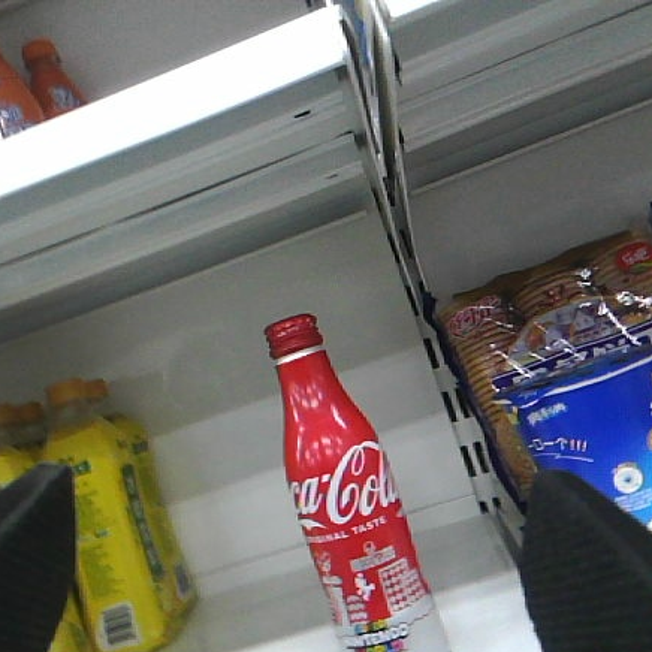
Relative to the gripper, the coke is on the right.
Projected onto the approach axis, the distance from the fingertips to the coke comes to 8.0 inches.
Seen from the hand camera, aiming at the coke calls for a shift down.
